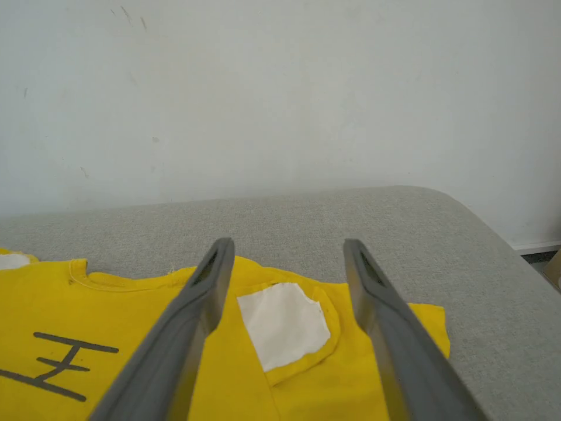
1. How far is the white wall located at (267, 88) from where the picture was taken?
15.6 in
2. Looking at this photo, is the surface at (189, 178) or the surface at (148, 48) farther from where the picture was taken?
The surface at (189, 178)
3. Of the two, the surface at (237, 90) and the surface at (383, 286), which is closest to the camera?
The surface at (383, 286)
4. Range to the surface at (131, 263)?
11.1 in
5. Could you work out the distance between the surface at (131, 263) and the white wall located at (267, 88)?
11.0 in
6. Please tell me the depth of the surface at (169, 152) as seen from the camera.
17.4 in
7. How far does the camera sit from the surface at (133, 327)?
8.8 in
8. Please compute the straight-line distance between the surface at (169, 152) and the surface at (237, 90).
5.6 in
